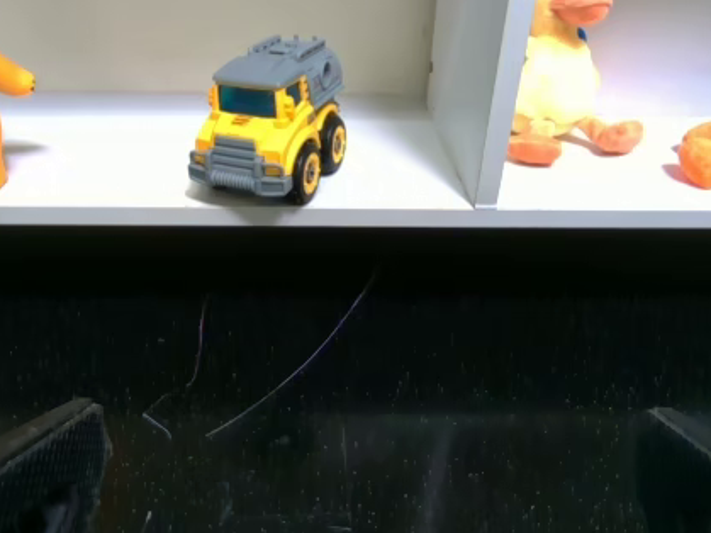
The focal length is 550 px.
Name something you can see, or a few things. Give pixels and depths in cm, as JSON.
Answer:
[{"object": "truck", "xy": [272, 121], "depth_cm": 26.7}]

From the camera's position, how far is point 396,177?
12.77 inches

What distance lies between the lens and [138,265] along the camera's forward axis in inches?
15.93

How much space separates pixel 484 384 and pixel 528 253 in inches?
6.10

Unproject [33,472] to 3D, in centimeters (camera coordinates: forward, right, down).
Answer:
(7.6, -4.6, 3.0)

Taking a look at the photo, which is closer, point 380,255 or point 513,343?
point 513,343

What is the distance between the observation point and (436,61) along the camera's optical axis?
15.73 inches

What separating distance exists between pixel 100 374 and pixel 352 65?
0.992 ft

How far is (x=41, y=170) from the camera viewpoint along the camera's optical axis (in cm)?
31.8

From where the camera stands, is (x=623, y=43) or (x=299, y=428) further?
(x=623, y=43)

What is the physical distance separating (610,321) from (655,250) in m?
0.109

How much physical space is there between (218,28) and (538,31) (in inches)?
9.44

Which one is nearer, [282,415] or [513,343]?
[282,415]

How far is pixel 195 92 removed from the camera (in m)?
0.452

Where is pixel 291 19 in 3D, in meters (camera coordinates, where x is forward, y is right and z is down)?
(0.429, -0.051, -0.193)

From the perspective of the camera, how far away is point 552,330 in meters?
0.363

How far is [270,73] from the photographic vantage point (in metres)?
0.265

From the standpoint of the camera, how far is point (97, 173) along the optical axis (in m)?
0.316
